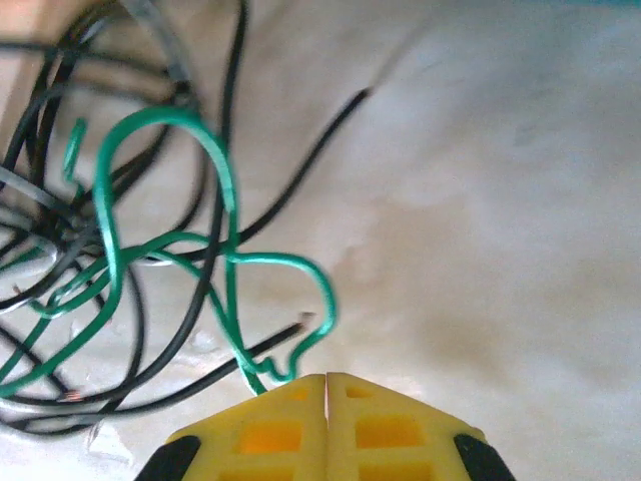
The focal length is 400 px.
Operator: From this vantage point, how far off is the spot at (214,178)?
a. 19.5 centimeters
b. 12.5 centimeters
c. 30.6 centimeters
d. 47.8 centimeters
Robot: b
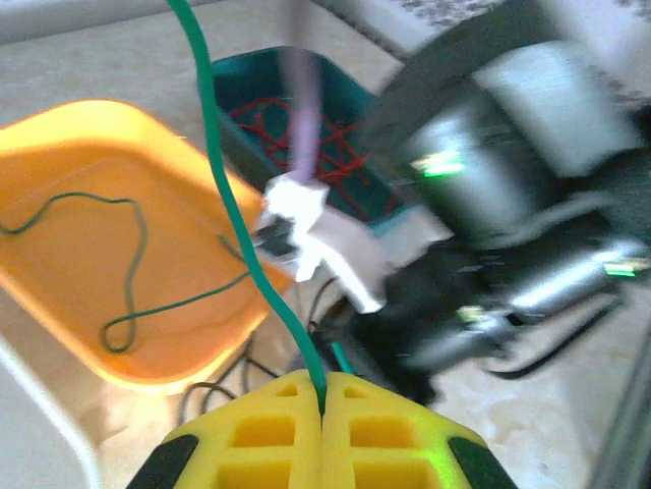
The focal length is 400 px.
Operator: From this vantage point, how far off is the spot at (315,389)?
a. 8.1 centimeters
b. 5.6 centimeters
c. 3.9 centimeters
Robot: a
